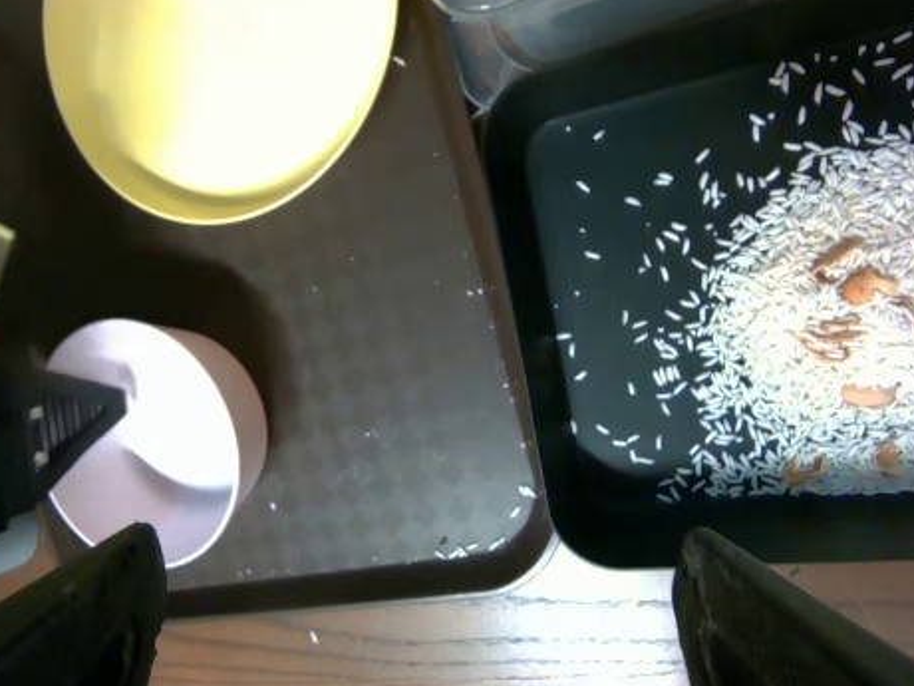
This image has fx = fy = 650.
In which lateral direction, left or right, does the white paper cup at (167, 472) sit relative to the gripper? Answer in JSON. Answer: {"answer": "left"}
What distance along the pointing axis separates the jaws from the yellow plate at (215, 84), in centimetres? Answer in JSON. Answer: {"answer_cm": 26.0}
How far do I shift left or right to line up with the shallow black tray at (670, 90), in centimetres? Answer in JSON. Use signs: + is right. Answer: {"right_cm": 9.9}
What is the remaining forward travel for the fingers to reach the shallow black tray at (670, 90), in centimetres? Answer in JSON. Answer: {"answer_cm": 19.5}
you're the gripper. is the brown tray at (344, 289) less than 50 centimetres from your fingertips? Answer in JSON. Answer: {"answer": true}
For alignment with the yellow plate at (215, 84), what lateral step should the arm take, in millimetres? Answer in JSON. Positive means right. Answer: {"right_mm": -96}
